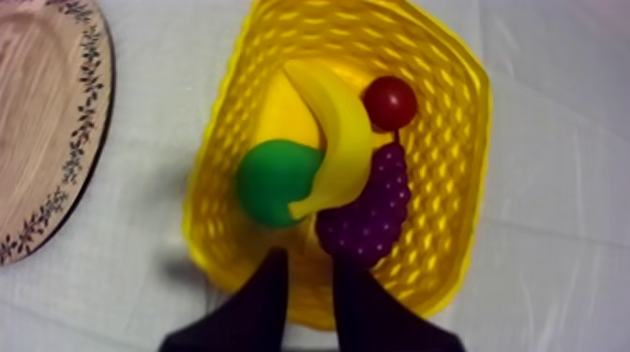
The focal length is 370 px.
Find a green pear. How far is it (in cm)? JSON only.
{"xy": [271, 183], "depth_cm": 23.9}
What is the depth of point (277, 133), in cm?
29.8
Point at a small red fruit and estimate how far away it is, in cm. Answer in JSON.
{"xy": [389, 101], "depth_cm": 28.3}
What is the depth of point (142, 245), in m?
0.266
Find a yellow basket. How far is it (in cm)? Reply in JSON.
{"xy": [451, 187], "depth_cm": 25.8}
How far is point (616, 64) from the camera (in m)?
0.426
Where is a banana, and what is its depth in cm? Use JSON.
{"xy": [337, 131], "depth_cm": 25.5}
